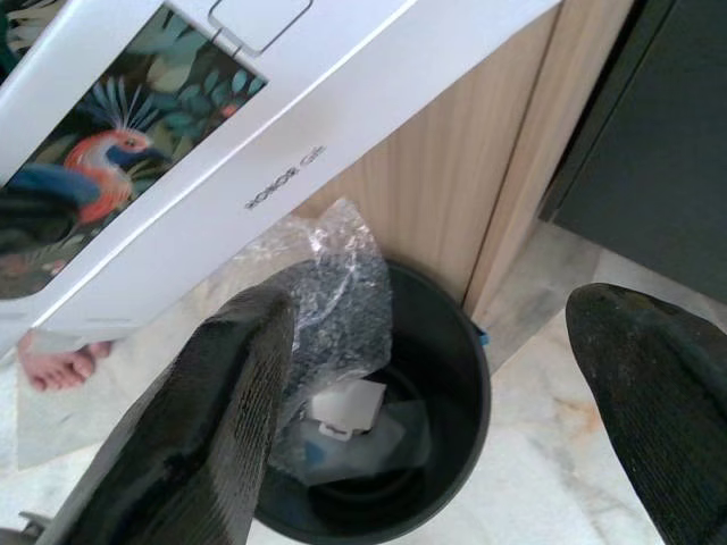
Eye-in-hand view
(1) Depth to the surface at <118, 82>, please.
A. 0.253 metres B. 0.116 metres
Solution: B. 0.116 metres
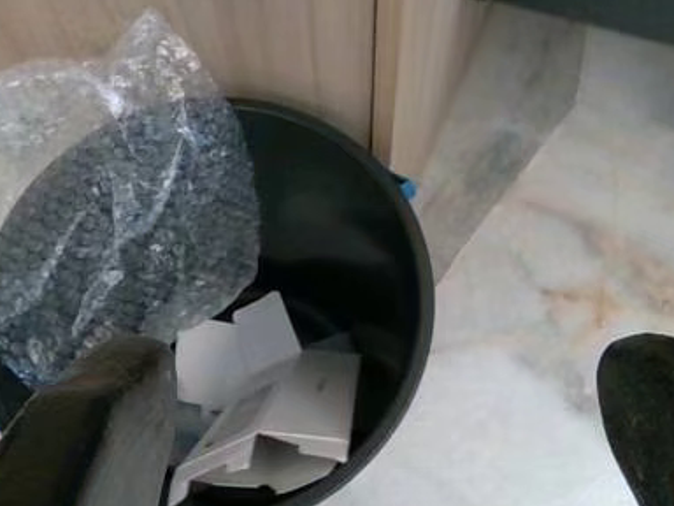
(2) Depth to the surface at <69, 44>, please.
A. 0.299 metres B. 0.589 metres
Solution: B. 0.589 metres
